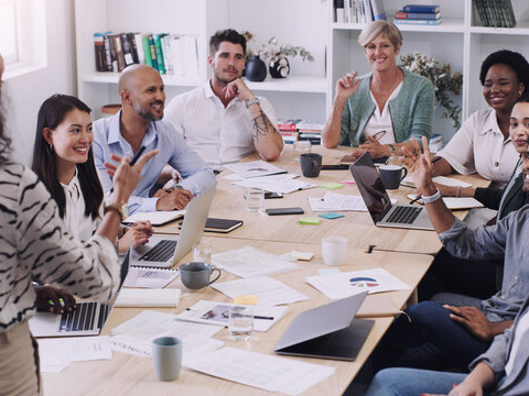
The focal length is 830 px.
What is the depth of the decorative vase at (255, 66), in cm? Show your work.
Endpoints: (255, 54), (255, 82)
True size ~ 17.7 cm
Size in pixels = 82 - 54 = 28 px
Distance from the camera = focal length * true size / size in pixels = 830 * 17.7 / 28 = 524.7 cm
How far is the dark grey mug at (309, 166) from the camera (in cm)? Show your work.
Endpoints: (311, 152), (311, 178)
True size ~ 11.9 cm
Size in pixels = 178 - 152 = 26 px
Distance from the camera = focal length * true size / size in pixels = 830 * 11.9 / 26 = 379.9 cm
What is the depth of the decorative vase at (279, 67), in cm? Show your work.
Endpoints: (279, 57), (279, 78)
True size ~ 14.1 cm
Size in pixels = 78 - 57 = 21 px
Distance from the camera = focal length * true size / size in pixels = 830 * 14.1 / 21 = 557.3 cm
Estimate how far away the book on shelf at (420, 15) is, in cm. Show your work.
Endpoints: (395, 15), (441, 16)
True size ~ 27.8 cm
Size in pixels = sqrt((441 - 395)**2 + (16 - 15)**2) = 46 px
Distance from the camera = focal length * true size / size in pixels = 830 * 27.8 / 46 = 501.6 cm
